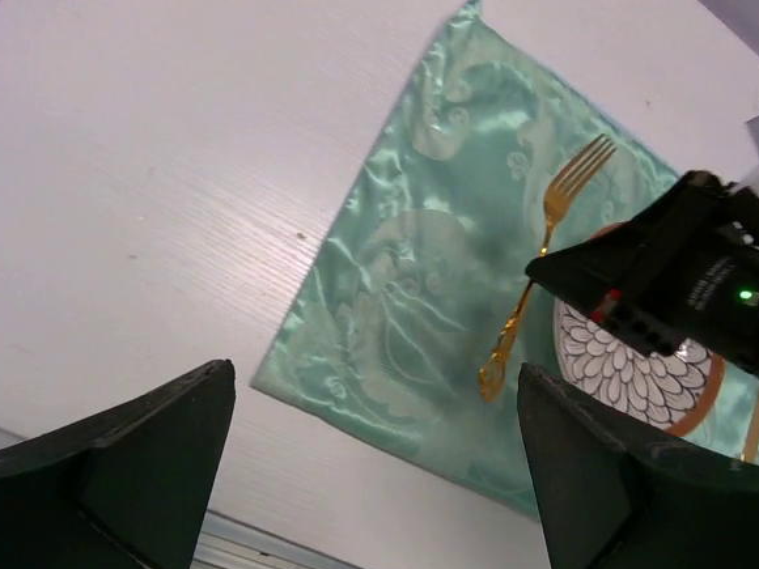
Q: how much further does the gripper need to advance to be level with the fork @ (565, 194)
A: 22 centimetres.
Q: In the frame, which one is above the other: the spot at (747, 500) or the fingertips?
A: The fingertips.
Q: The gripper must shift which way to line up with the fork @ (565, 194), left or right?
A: Right.
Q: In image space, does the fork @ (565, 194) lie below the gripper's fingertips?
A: No.
